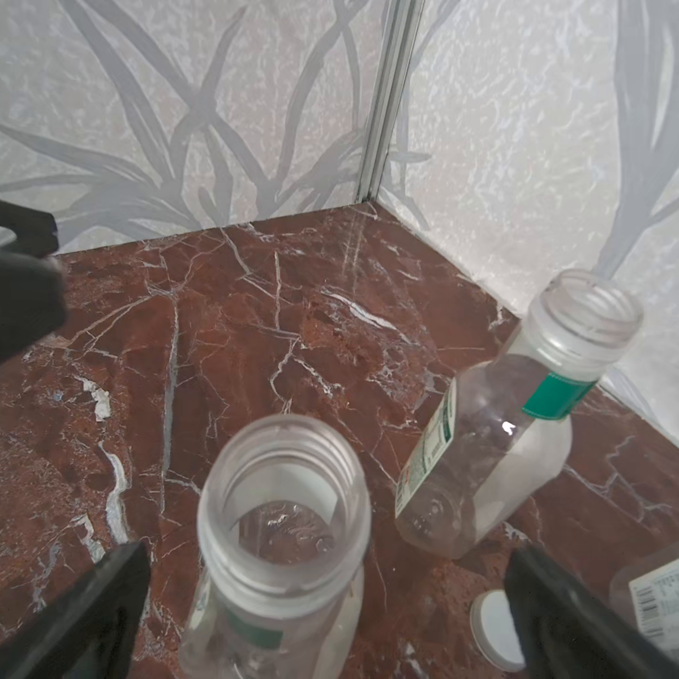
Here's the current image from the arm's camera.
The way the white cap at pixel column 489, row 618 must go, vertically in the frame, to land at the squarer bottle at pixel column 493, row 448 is up.
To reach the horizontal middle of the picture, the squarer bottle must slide left.
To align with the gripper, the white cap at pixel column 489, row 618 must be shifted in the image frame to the left.
